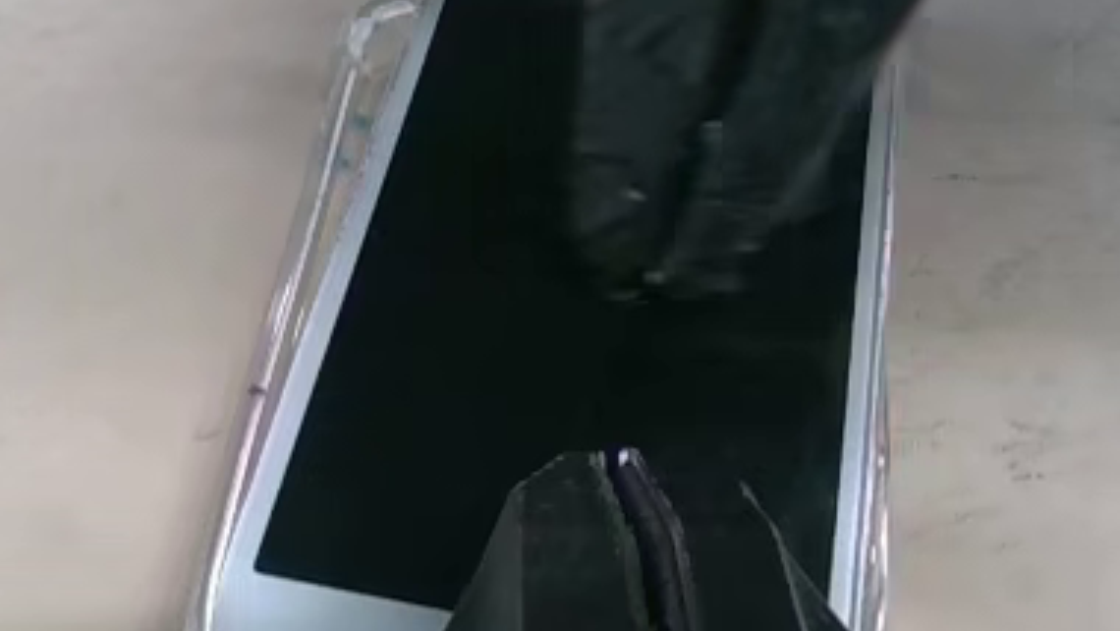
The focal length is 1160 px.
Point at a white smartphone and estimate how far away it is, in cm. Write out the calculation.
Position in the image: (458, 361)
Edges: (322, 273), (870, 482)
Size in pixels = √((870 − 322)² + (482 − 273)²) = 587 px
Actual size ≈ 5.9 cm
Depth = focal length × actual size / size in pixels = 1160 × 5.9 / 587 = 11.7 cm
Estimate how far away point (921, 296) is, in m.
0.126
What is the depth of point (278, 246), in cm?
12.7
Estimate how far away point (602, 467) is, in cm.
9.5
